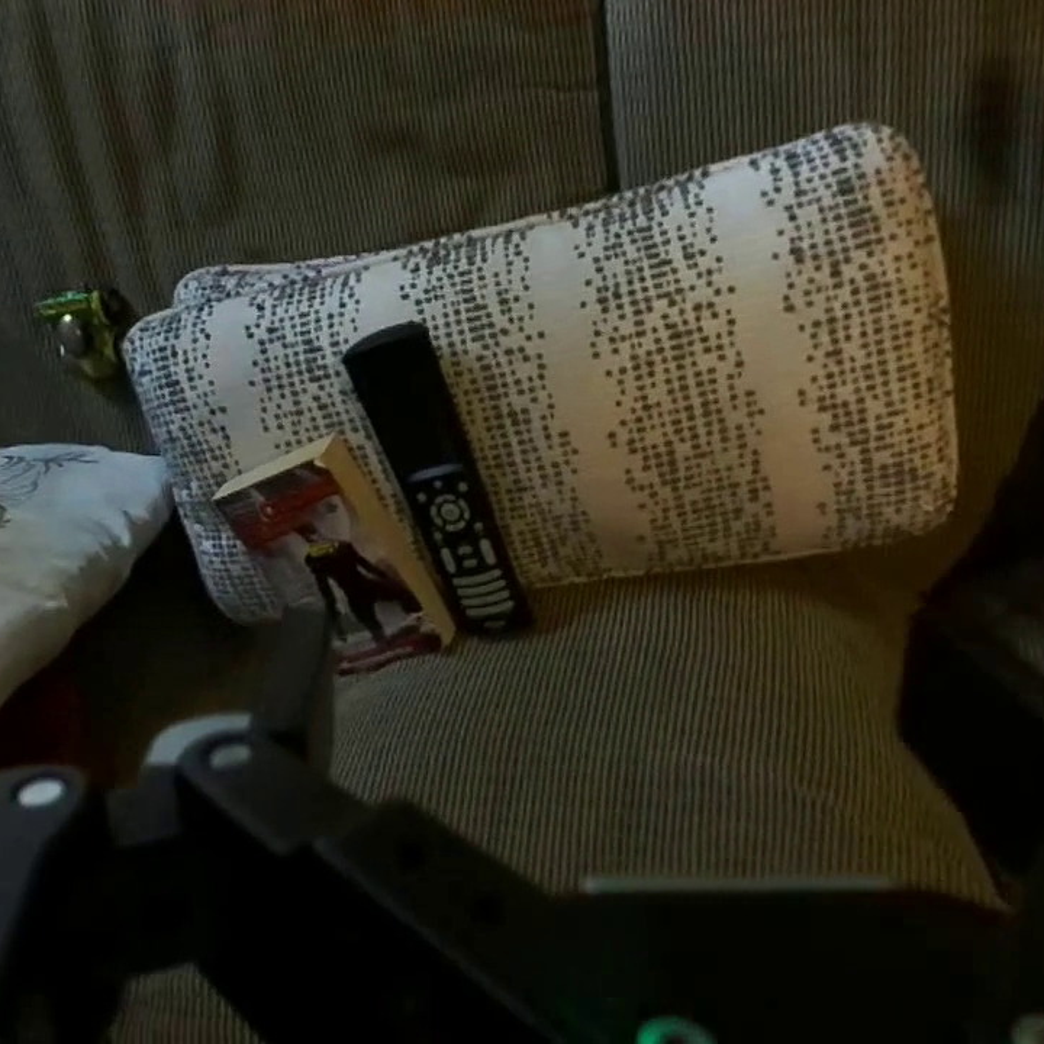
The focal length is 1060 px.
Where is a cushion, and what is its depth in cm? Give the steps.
Position in the image: (676, 379)
Endpoints: (515, 221), (595, 579)
Apparent size = √((595 - 515)² + (579 - 221)²) = 367 px
Real size ≈ 25.4 cm
Distance = focal length × real size / apparent size = 1060 × 25.4 / 367 = 73.4 cm
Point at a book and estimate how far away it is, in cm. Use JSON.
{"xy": [345, 558], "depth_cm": 75.1}
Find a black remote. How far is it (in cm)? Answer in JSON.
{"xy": [440, 471], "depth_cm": 71.0}
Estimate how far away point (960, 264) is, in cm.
75.6
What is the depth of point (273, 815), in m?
0.10
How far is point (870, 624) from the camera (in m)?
0.78
